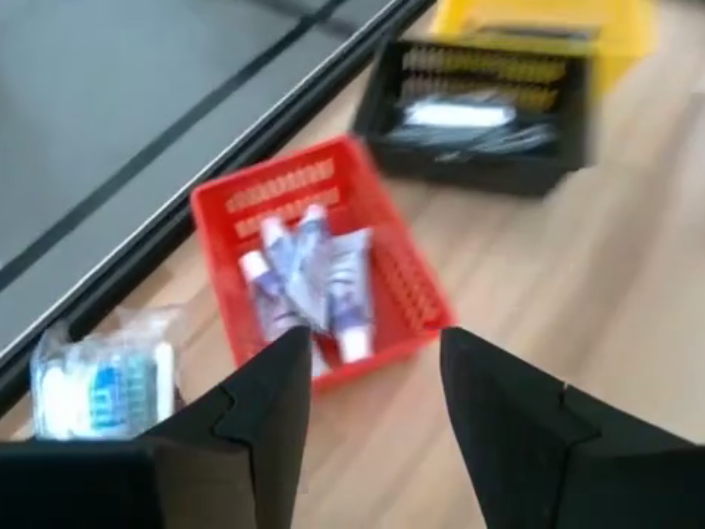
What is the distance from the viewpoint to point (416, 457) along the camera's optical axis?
26.3cm

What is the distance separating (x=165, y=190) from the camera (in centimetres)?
145.5

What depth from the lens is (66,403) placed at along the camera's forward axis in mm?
205

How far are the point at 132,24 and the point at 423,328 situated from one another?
219.4 centimetres

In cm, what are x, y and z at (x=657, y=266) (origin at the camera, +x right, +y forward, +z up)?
(19.7, 31.3, -0.2)

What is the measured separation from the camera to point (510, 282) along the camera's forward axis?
31.3cm

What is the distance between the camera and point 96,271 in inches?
12.55

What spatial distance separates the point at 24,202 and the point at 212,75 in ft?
2.550

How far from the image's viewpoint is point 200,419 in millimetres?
65

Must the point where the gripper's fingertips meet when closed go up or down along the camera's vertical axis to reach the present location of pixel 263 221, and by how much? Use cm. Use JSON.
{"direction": "up", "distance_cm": 5.1}

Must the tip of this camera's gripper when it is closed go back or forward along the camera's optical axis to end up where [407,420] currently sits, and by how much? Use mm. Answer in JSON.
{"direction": "forward", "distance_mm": 163}

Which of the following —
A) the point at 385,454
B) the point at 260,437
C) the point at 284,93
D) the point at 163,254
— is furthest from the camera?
the point at 284,93

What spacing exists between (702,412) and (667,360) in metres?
0.031

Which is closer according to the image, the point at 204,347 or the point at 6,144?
the point at 204,347

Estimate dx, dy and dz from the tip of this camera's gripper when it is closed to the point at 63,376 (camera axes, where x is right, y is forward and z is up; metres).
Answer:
(-0.137, 0.099, -0.031)

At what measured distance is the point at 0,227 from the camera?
1.400m

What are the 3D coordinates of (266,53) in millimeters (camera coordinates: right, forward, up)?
(-327, 1789, 797)

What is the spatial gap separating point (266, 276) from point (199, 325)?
0.059m

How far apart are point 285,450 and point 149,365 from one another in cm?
17.3

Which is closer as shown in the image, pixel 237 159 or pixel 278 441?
pixel 278 441

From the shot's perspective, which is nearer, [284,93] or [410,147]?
[410,147]

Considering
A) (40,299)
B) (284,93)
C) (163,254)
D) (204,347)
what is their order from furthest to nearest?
(284,93) > (40,299) > (163,254) > (204,347)

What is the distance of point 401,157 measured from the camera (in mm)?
327

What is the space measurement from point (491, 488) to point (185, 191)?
12.56 inches

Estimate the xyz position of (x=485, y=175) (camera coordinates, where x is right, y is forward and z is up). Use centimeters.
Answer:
(9.0, 32.8, 6.1)

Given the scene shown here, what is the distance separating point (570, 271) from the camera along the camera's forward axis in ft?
1.033

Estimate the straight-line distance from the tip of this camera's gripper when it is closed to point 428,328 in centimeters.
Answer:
16.4
